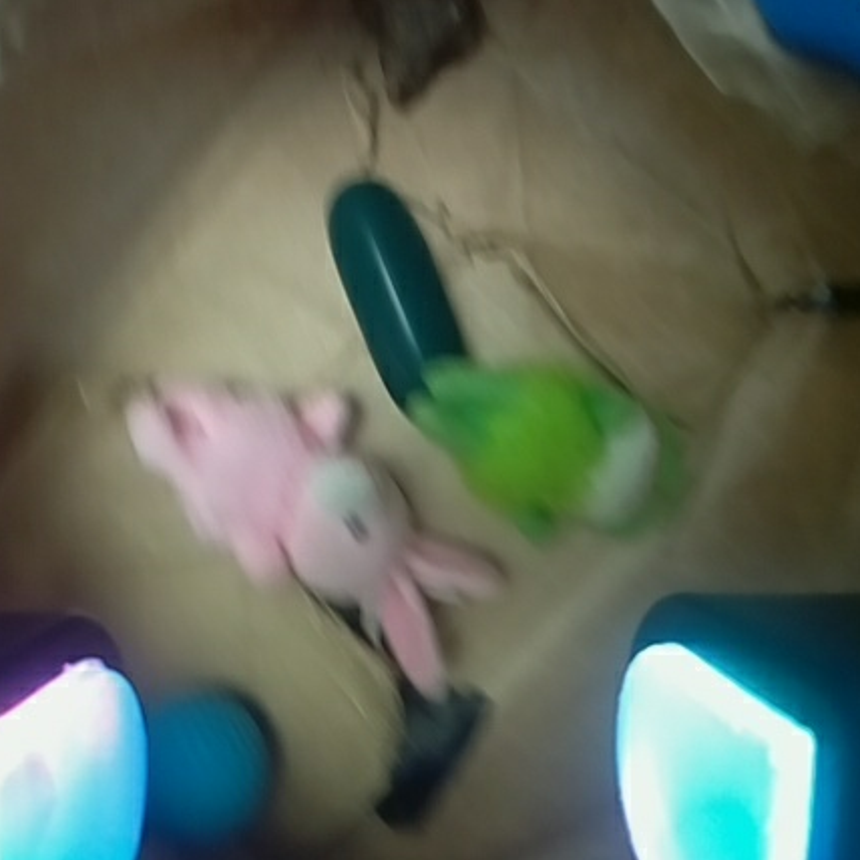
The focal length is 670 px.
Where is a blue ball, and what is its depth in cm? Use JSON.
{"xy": [205, 760], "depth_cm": 17.7}
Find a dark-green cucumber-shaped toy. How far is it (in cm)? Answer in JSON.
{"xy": [390, 294], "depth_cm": 17.9}
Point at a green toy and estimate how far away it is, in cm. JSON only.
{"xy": [553, 445], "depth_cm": 16.7}
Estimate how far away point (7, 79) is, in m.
0.13
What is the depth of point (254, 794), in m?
0.18
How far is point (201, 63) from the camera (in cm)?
18.6
